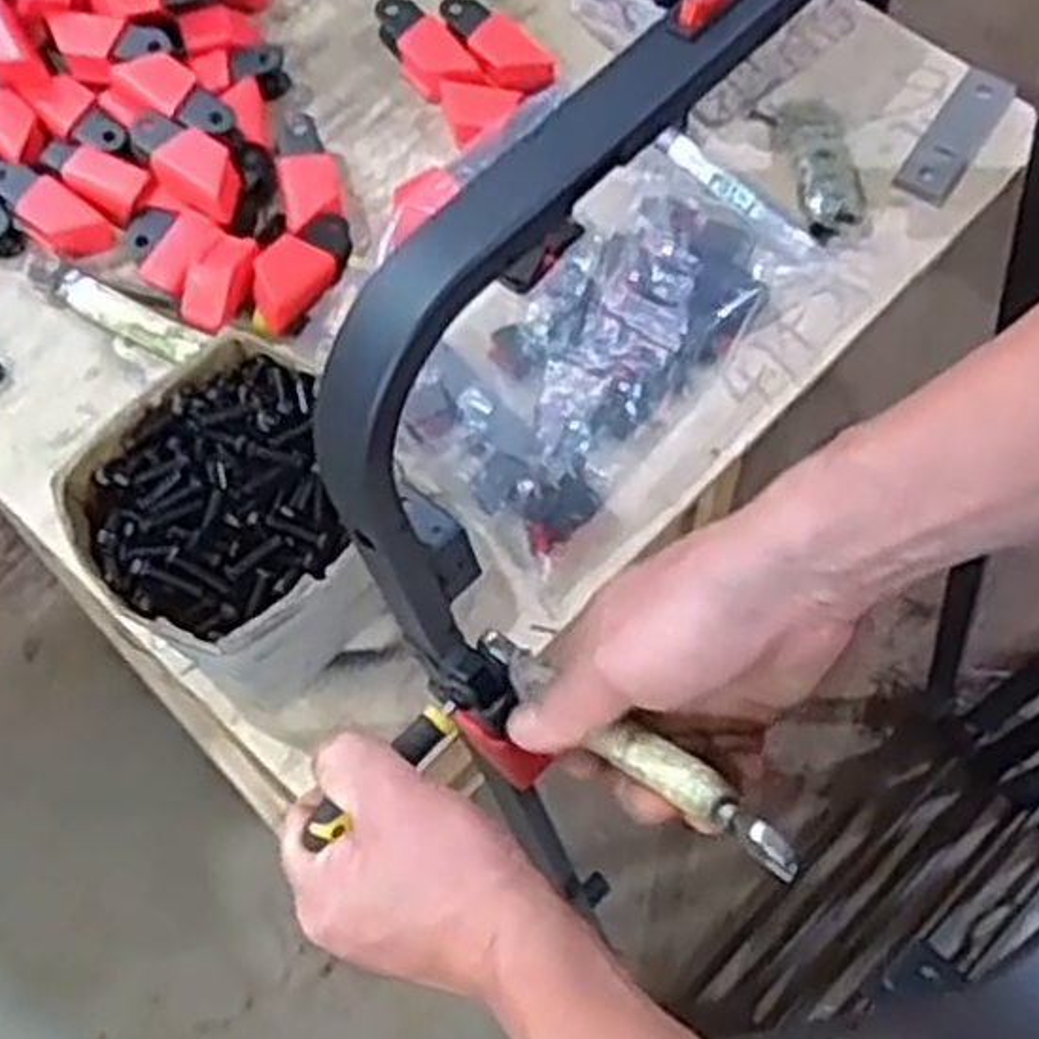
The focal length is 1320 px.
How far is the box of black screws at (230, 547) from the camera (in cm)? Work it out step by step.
Opposite edges: (147, 394), (317, 684)
Physical size: about 17.3 cm
Size in the image = sqrt((317 - 147)^2 + (684 - 394)^2) = 336 px
Depth = focal length * physical size / size in the image = 1320 * 17.3 / 336 = 68.0 cm
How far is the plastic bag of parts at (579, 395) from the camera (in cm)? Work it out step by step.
Opposite edges: (735, 175), (467, 541)
Physical size: about 25.6 cm
Size in the image = sqrt((735 - 467)^2 + (541 - 175)^2) = 454 px
Depth = focal length * physical size / size in the image = 1320 * 25.6 / 454 = 74.4 cm
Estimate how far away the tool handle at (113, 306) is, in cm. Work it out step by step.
Opposite edges: (34, 259), (190, 362)
Physical size: about 11.1 cm
Size in the image = sqrt((190 - 34)^2 + (362 - 259)^2) = 187 px
Depth = focal length * physical size / size in the image = 1320 * 11.1 / 187 = 78.4 cm
